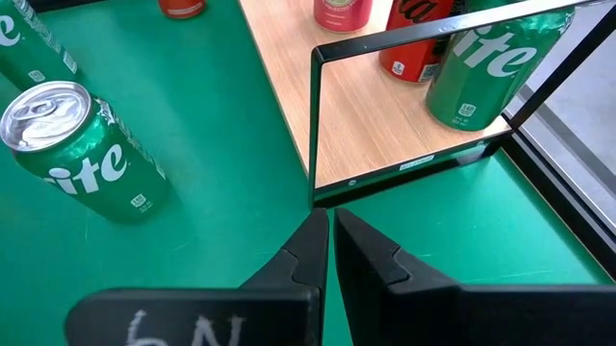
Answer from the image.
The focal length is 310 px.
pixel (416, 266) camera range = 6.7 cm
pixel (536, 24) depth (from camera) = 18.6 cm
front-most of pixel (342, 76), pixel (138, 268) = Pixel (138, 268)
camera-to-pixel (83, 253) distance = 27.3 cm
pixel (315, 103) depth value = 16.7 cm
